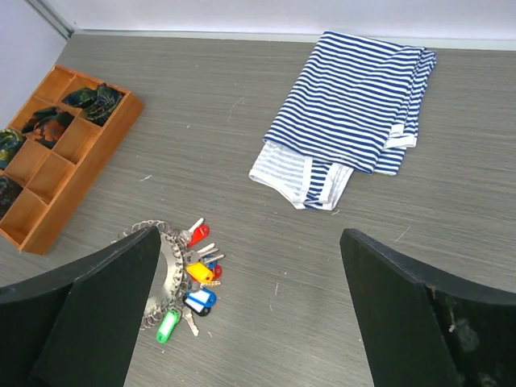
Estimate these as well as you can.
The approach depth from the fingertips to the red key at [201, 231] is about 7.8 inches.
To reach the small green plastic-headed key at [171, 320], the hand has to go left.
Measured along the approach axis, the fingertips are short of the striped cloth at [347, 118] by 12.8 inches.
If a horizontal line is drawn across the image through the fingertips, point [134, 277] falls below it.
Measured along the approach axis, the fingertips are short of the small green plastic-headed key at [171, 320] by 3.0 inches.
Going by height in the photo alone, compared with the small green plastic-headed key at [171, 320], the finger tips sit higher.
